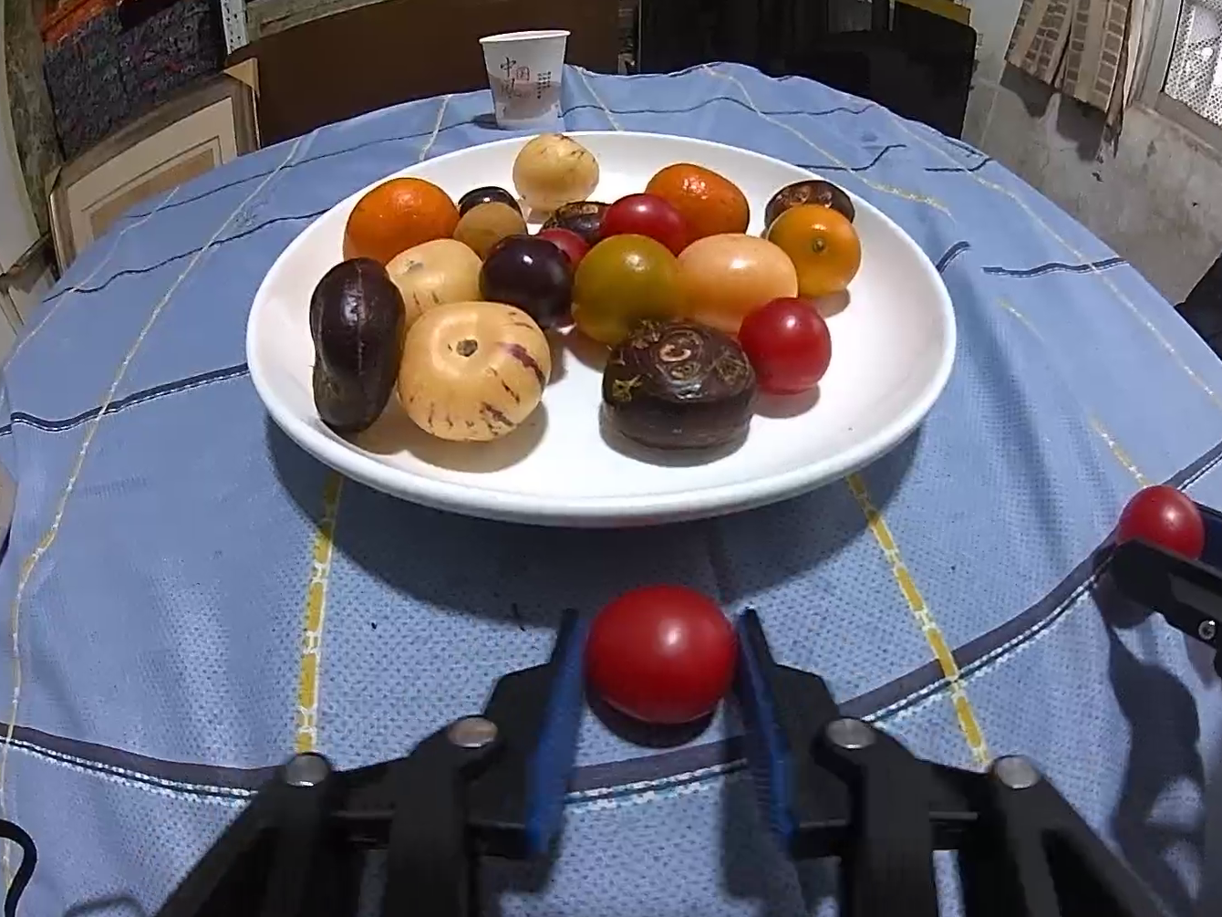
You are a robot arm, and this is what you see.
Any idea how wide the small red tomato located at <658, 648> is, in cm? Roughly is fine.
About 3 centimeters.
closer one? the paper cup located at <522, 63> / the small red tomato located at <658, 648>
The small red tomato.
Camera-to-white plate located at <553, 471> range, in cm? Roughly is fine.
About 15 centimeters.
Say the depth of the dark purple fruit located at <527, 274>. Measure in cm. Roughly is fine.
About 15 centimeters.
